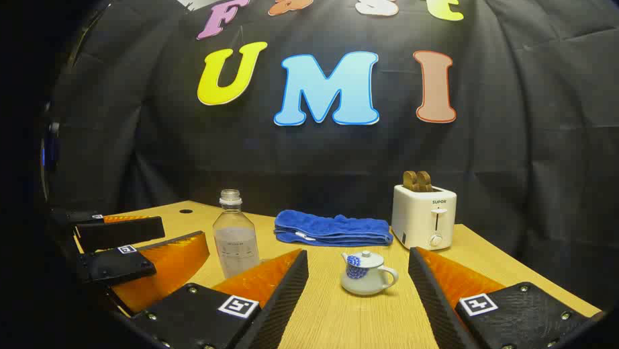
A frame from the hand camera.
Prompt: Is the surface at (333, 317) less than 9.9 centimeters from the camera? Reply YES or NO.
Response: NO

